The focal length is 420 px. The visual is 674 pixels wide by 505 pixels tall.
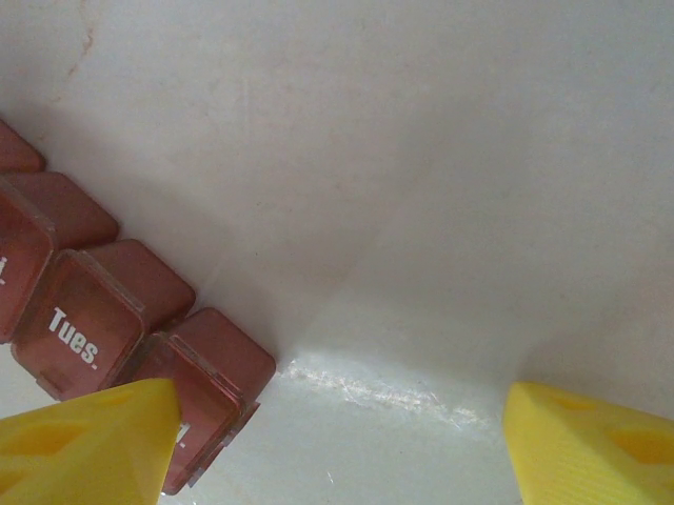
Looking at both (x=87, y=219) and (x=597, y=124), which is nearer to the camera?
(x=597, y=124)

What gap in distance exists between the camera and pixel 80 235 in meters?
0.10

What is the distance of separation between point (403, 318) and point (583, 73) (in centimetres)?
6.1

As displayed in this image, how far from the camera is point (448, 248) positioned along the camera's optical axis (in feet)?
0.30

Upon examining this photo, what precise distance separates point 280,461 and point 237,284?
0.05 meters

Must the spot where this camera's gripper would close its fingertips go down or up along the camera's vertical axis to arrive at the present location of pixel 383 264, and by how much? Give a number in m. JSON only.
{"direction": "up", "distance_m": 0.031}

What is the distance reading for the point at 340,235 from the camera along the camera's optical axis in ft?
0.32

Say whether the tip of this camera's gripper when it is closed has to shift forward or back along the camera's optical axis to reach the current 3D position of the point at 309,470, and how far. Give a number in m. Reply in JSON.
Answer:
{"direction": "forward", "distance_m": 0.020}

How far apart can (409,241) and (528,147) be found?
30 mm

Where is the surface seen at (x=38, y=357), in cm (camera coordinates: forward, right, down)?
(10.1, -7.3, 2.6)

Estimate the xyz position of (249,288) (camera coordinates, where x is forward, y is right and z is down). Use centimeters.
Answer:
(10.6, -2.2, 0.9)

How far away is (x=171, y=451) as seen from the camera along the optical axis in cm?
9.1

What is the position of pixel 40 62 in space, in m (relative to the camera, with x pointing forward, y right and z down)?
(0.107, -0.077, -0.050)

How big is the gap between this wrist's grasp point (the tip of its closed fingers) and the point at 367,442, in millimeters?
21

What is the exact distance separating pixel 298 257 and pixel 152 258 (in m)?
0.04

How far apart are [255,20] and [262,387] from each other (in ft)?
0.28

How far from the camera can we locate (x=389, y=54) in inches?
3.32

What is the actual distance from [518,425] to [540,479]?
0.01 m

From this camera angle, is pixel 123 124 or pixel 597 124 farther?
pixel 123 124

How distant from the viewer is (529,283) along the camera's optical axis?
87 millimetres

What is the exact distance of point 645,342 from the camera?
0.08 metres

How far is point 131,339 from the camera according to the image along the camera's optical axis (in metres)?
0.09

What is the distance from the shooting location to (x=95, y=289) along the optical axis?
0.09 metres

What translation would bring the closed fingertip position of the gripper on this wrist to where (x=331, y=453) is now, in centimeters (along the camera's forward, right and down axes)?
(1.6, -0.2, 2.0)
